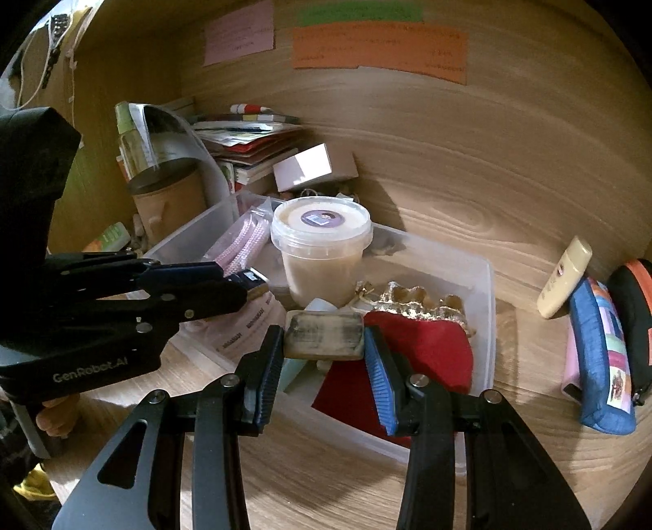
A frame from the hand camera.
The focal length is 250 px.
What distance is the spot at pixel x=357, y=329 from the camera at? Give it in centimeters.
12.0cm
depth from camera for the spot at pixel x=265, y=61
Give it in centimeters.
24.7cm
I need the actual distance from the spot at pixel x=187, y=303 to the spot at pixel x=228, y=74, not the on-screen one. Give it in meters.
0.368m
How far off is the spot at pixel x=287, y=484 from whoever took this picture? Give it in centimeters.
12.0cm
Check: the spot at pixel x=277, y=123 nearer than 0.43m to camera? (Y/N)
Y
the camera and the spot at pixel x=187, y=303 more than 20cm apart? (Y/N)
N
